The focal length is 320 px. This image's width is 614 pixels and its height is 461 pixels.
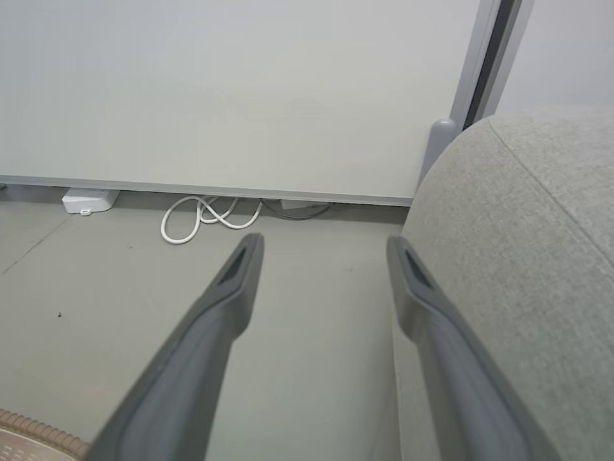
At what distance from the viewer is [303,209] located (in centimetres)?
70.5

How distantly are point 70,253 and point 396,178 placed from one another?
632 mm

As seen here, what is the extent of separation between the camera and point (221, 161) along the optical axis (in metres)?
0.608

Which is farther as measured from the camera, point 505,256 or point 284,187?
point 284,187

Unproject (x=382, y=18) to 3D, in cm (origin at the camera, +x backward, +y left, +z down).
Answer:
(-43.8, -10.7, -30.6)

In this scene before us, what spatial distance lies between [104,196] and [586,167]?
2.661 feet

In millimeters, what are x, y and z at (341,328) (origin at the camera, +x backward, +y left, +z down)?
(-482, -53, 151)

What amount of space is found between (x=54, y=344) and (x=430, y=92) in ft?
2.242

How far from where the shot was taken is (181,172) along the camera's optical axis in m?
0.631

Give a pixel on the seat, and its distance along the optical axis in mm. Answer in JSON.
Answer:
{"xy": [592, 256], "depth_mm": 118}

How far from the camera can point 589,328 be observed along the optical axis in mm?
103

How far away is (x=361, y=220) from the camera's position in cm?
69.0

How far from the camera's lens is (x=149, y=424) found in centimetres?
5.4

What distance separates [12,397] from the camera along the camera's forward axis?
0.397 m

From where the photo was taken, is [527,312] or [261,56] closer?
[527,312]

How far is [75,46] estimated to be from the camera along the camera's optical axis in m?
0.502

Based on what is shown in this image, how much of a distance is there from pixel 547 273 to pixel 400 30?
1.461ft
